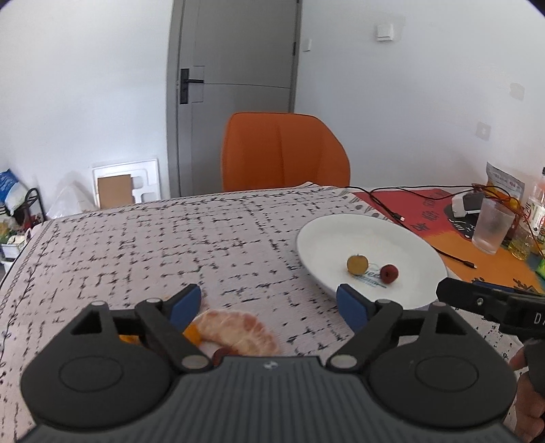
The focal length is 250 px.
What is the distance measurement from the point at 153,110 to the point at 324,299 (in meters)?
1.555

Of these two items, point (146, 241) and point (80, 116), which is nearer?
point (146, 241)

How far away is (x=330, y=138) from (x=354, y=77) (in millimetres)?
544

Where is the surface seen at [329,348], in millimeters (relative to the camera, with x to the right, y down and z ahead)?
(56, 113, 215)

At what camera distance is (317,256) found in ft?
1.048

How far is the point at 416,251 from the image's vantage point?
32.5cm

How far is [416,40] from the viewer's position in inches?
26.75

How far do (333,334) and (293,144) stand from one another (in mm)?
714

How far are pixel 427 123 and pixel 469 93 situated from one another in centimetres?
22.7

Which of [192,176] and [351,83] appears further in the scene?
[192,176]

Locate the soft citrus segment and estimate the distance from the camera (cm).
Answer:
(235, 329), 21.4 cm

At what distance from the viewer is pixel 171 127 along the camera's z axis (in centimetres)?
143.1

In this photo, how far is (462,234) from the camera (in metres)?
0.454

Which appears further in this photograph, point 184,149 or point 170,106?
point 184,149

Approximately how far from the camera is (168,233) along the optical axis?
0.365m

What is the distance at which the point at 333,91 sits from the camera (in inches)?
49.34

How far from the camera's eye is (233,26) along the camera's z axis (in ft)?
4.084

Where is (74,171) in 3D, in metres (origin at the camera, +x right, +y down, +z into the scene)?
(-1.297, -0.370, 1.276)
